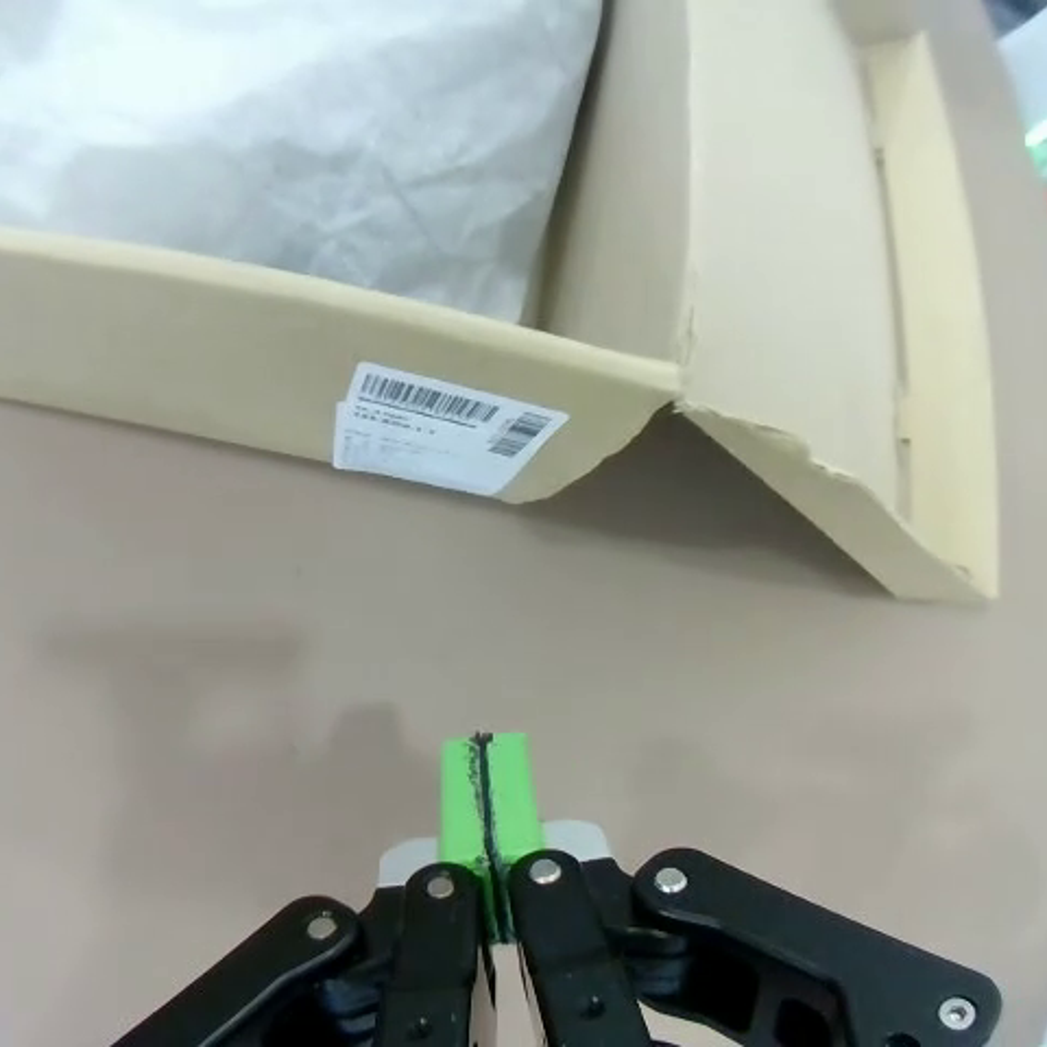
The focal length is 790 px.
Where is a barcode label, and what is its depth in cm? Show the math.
Pixel: (450, 419)
Endpoints: (337, 411), (536, 461)
Apparent size = √((536 - 337)² + (461 - 411)²) = 205 px
True size ≈ 5.3 cm
Distance = focal length · true size / apparent size = 790 · 5.3 / 205 = 20.4 cm
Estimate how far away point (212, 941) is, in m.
0.226
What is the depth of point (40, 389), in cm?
22.3
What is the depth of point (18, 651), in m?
0.230
